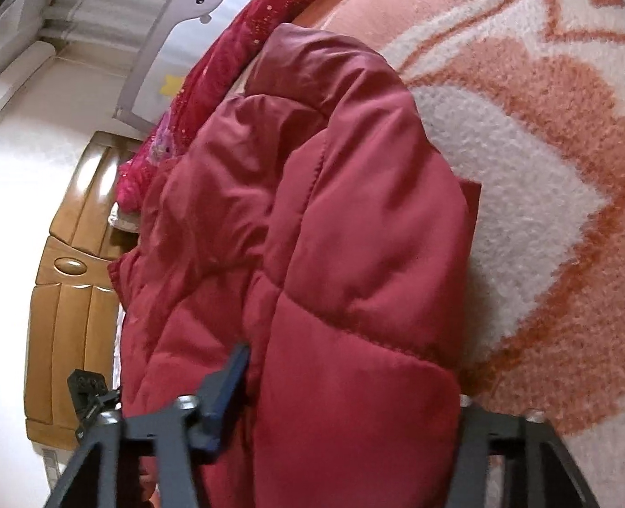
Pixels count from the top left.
Of the surface at <386, 239> and the surface at <480, 223>, which is a longer way from the camera?
surface at <480, 223>
By what amount is the surface at <509, 111> deeper than the surface at <396, 313> (mm)?
35
Depth order question: does the surface at <224, 393> come after the surface at <521, 75> going away from the camera?
no
Give me the depth of the surface at <475, 279>. (in mm)
109
Estimate, in the real 3D scene, the distance from the surface at <386, 239> to the surface at <475, 279>. (in mm)
60
